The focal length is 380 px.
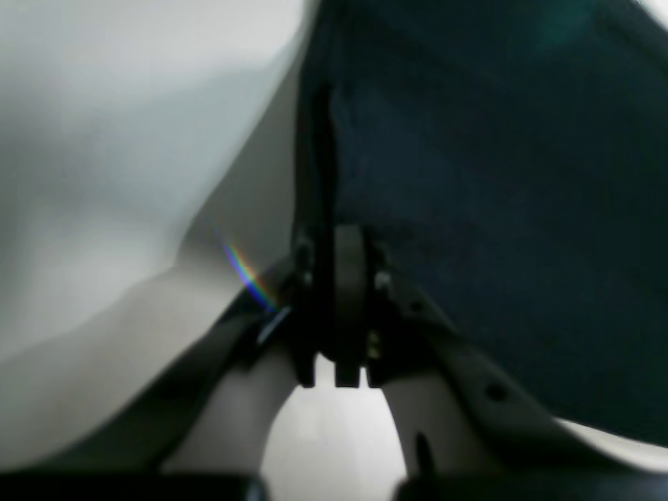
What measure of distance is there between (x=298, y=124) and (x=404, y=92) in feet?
0.179

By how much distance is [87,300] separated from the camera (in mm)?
163

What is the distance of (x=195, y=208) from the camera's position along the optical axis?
0.580 ft

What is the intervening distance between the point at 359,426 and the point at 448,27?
0.693 ft

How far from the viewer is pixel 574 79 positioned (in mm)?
215

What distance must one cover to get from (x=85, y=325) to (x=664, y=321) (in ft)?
1.013

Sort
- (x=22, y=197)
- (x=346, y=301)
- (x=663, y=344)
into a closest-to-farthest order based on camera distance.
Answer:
1. (x=346, y=301)
2. (x=22, y=197)
3. (x=663, y=344)

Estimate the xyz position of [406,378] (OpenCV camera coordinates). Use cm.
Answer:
(1.6, 2.8, 8.1)

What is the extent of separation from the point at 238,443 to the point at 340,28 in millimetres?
191

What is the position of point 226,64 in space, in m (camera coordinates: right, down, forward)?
(-0.052, -0.090, 0.184)

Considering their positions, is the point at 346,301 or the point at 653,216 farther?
the point at 653,216

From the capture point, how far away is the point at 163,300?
0.171 meters

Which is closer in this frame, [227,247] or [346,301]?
[346,301]

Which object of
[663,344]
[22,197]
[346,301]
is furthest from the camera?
[663,344]

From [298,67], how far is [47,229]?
137mm

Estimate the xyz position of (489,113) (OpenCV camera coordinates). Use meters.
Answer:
(0.082, -0.072, 0.199)

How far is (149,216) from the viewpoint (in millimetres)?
172

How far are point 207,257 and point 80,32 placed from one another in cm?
11.4

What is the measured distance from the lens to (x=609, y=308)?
21.1 cm

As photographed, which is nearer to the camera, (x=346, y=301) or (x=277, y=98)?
(x=346, y=301)

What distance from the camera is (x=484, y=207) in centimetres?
19.5

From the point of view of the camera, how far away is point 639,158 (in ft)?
0.732

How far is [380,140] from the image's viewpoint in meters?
0.182
